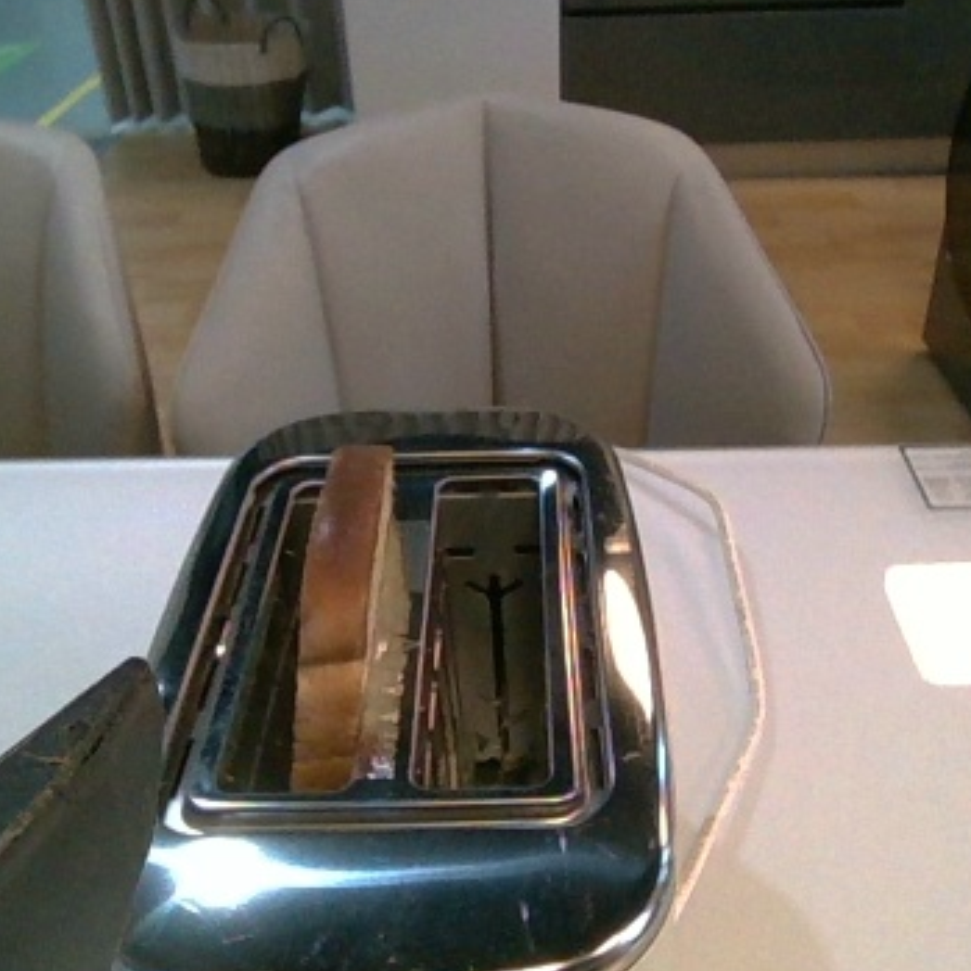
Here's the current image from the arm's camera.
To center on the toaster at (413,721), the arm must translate left.
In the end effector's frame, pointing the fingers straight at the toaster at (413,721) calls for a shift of 3.9 centimetres left and 15.0 centimetres down.
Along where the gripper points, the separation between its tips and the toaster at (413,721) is 15.5 centimetres.
